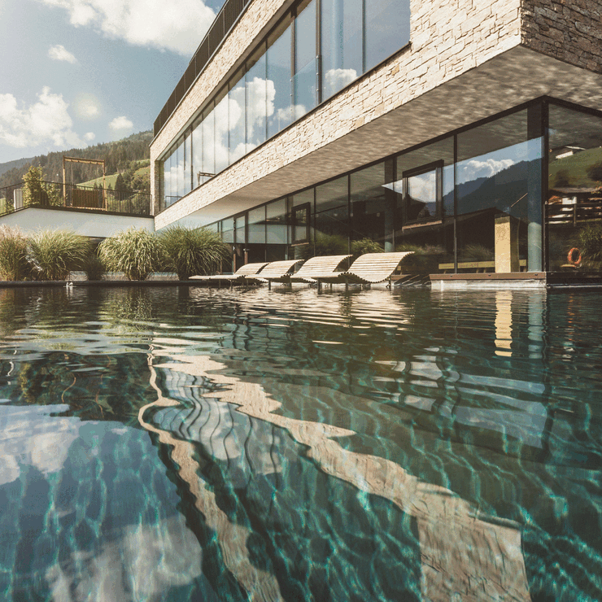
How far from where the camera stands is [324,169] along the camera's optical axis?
12.0 metres

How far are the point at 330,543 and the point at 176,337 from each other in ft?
7.03

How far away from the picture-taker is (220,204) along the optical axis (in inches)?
681

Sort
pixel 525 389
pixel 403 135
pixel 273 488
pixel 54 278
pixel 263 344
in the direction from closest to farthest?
pixel 273 488 → pixel 525 389 → pixel 263 344 → pixel 403 135 → pixel 54 278

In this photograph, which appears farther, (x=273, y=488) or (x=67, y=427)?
(x=67, y=427)

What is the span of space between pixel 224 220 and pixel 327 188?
8.55 m

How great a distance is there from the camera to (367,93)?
27.8 feet

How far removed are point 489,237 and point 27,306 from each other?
7.58 meters

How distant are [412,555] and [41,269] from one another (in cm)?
1482

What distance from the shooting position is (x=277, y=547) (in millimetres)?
643

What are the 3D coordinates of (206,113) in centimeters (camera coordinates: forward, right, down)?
(1906, -387, -765)

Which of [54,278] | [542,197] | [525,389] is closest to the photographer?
[525,389]

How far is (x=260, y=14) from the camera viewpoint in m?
12.9

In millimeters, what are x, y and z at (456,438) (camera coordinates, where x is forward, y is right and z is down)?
(978, 326, 287)

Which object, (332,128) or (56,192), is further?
(56,192)

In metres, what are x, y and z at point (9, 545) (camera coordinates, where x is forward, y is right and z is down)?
(0.65, -0.40, 0.34)

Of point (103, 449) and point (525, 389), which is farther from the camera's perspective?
point (525, 389)

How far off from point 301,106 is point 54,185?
18745 mm

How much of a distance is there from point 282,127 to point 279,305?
8.23 m

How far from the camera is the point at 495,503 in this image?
720 millimetres

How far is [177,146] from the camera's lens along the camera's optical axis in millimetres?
23484

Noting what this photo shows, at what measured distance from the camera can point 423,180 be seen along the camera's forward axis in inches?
397

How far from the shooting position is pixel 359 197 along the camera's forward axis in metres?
12.0
